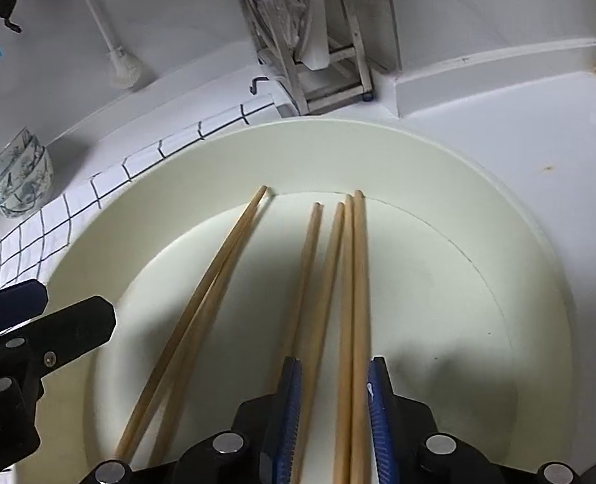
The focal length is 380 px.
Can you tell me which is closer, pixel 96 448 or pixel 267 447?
pixel 267 447

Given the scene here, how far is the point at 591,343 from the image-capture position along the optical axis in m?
0.17

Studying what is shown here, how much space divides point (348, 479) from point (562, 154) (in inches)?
11.91

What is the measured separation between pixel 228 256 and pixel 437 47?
10.63 inches

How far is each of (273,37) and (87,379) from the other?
0.36 m

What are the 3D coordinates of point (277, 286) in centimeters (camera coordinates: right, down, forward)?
(-1.3, 2.6, 22.8)

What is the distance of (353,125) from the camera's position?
0.726 ft

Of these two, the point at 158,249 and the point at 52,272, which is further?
the point at 158,249

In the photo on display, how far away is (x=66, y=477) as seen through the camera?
16.1 cm

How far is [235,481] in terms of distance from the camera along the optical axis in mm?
68

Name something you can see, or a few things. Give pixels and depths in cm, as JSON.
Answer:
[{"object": "cream basin", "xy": [530, 257], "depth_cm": 14.4}]

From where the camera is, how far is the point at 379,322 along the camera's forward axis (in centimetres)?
19.5

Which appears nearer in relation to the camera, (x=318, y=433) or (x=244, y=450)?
(x=244, y=450)

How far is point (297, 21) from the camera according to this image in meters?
0.30

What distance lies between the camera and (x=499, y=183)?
162 mm

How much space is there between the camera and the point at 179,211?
10.66 inches

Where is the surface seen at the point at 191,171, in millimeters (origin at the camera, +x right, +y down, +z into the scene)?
(-74, -50, 259)

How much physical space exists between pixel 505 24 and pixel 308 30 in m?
0.21
